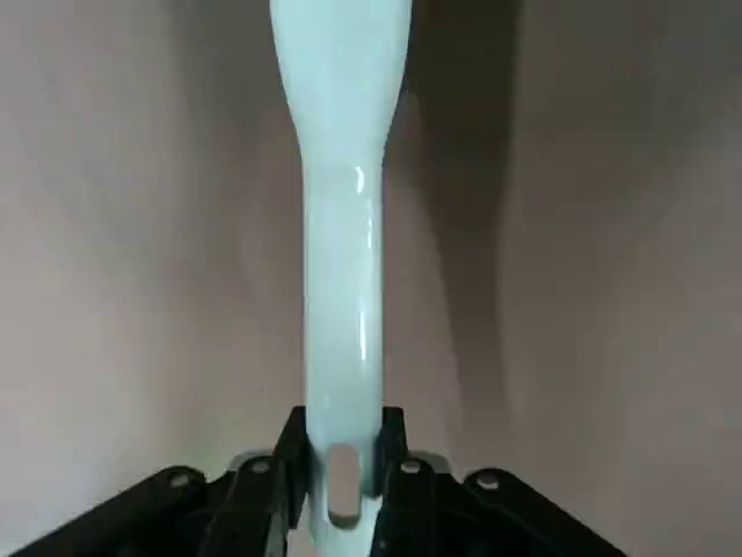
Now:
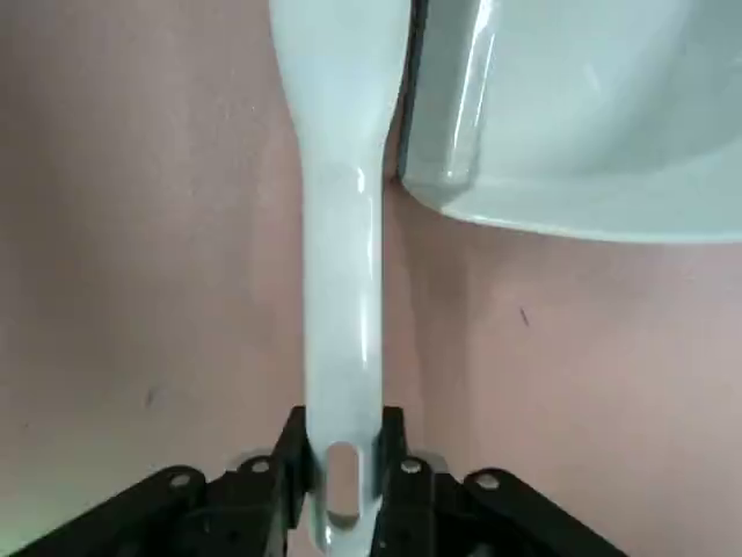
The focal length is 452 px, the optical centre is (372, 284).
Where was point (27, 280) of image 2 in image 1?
[272, 252]
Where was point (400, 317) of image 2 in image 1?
[658, 264]
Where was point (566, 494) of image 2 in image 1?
out of view
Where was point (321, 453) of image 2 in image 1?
moved
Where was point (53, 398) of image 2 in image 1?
[286, 365]
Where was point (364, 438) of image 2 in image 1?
moved
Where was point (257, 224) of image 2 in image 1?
[517, 176]
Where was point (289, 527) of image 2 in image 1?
on the gripper
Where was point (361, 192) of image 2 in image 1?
moved
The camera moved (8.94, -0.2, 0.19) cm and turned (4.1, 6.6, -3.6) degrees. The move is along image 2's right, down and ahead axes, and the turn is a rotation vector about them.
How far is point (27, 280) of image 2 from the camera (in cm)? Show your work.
Same point in image 1: (272, 252)
Lens distortion: small
With the camera's turn undone = (272, 252) rotated by (-4.1, -6.6, 3.6) degrees = (217, 276)
Parallax in x = 217 - 27 = 190 px
Pixels from centre = 217 - 372 = -155 px
Depth = (focal length * move right - pixels from centre * move ahead) / parallax = (452 * 8.94 - (-155) * 0.19) / 190 = (4040.88 - (-29.45)) / 190 = 4070.33 / 190 = 21.4 cm
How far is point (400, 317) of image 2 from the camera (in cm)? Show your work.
Same point in image 1: (658, 264)
Lens distortion: small
With the camera's turn undone = (658, 264) rotated by (-4.1, -6.6, 3.6) degrees = (590, 312)
Parallax in x = 590 - 400 = 190 px
Pixels from centre = 590 - 372 = 218 px
Depth = (focal length * move right - pixels from centre * move ahead) / parallax = (452 * 8.94 - 218 * 0.19) / 190 = (4040.88 - 41.42) / 190 = 3999.46 / 190 = 21.0 cm
